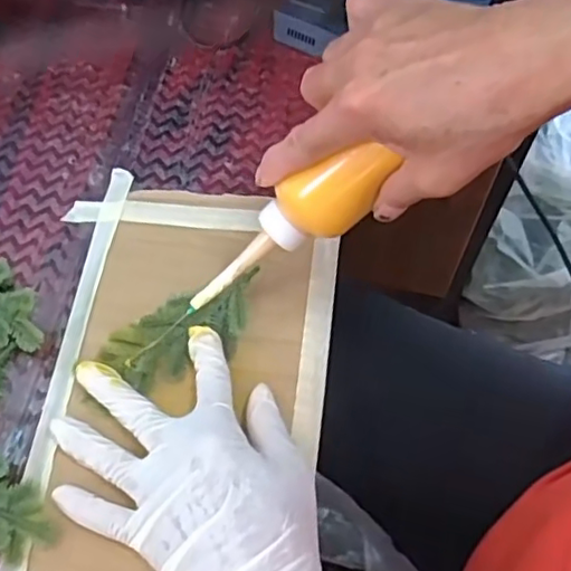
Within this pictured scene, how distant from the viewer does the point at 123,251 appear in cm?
45.8

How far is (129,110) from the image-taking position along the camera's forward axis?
53.4 cm

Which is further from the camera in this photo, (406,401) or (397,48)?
(406,401)

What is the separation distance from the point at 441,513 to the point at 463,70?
1.232 ft

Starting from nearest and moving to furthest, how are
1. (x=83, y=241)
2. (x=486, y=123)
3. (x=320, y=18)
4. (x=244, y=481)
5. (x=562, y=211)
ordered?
1. (x=486, y=123)
2. (x=244, y=481)
3. (x=83, y=241)
4. (x=320, y=18)
5. (x=562, y=211)

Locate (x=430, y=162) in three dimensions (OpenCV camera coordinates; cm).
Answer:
(6.7, -5.8, 31.2)

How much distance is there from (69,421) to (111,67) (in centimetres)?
31.7

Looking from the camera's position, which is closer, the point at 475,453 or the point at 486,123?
the point at 486,123

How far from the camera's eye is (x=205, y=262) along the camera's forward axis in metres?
0.45

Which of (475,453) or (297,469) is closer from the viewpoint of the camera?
(297,469)

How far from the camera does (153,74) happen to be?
0.56 metres

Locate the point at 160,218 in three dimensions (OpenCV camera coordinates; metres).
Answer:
(-0.090, -0.048, 0.472)

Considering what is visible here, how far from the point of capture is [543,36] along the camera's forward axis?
28.3 centimetres

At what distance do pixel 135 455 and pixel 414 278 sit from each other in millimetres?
574

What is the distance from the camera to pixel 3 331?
1.361 ft

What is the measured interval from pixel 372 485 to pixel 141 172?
30.5 cm

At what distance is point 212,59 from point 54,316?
0.860ft

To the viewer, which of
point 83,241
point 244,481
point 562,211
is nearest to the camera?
point 244,481

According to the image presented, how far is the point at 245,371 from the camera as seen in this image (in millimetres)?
418

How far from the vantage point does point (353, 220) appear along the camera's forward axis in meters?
0.37

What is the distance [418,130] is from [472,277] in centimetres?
60.4

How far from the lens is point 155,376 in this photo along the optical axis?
0.41m

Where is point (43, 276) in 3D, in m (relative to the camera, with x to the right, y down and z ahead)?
(-0.169, -0.006, 0.457)
